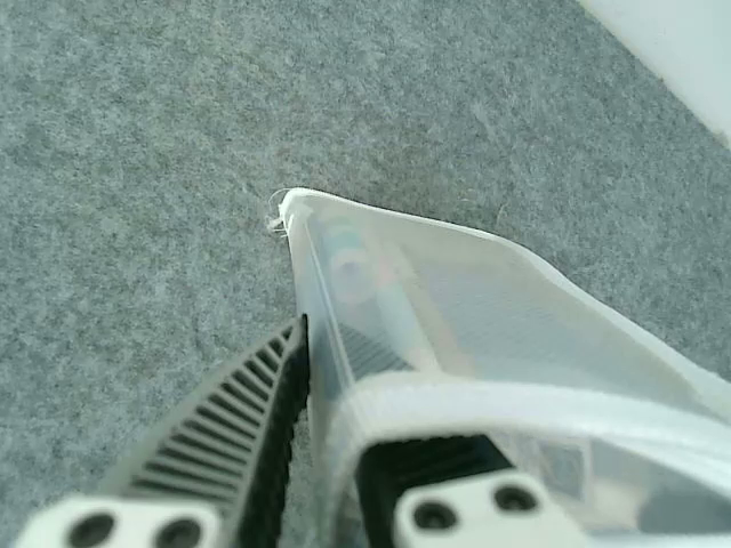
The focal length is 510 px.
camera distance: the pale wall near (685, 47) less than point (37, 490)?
No

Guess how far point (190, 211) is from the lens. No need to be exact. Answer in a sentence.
The depth at point (190, 211) is 10 inches.

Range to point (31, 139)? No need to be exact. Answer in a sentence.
The camera's distance to point (31, 139) comes out to 9 inches.

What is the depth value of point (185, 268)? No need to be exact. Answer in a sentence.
Point (185, 268) sits 10 inches from the camera.

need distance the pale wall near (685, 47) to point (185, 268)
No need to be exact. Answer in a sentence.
The Euclidean distance from the pale wall near (685, 47) to point (185, 268) measures 14 inches.

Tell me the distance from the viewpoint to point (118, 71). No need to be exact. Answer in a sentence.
Point (118, 71) is at a depth of 10 inches.

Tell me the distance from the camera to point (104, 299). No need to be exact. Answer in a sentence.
Point (104, 299) lies at roughly 9 inches from the camera.

